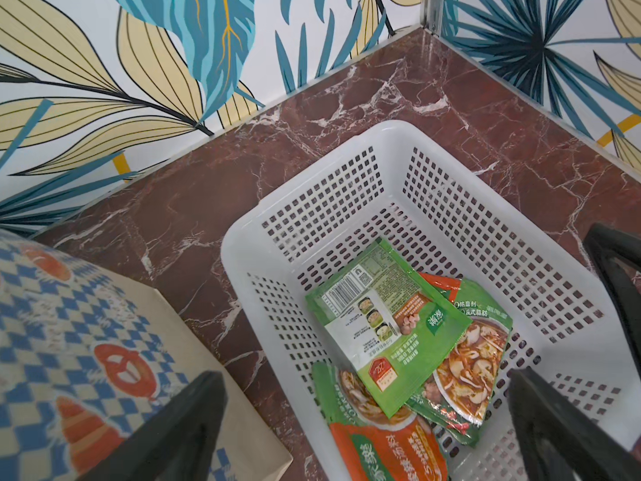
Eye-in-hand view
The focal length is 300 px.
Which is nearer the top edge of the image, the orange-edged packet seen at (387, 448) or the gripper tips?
the gripper tips
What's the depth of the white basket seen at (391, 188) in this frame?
around 43.8 cm
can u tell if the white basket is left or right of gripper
right
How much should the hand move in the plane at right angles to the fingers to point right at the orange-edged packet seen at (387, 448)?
1.9 cm to the right; 19.7 cm down
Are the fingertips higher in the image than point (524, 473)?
yes
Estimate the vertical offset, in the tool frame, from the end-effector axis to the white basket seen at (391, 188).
8.1 cm down
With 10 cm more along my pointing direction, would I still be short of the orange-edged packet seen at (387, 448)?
no
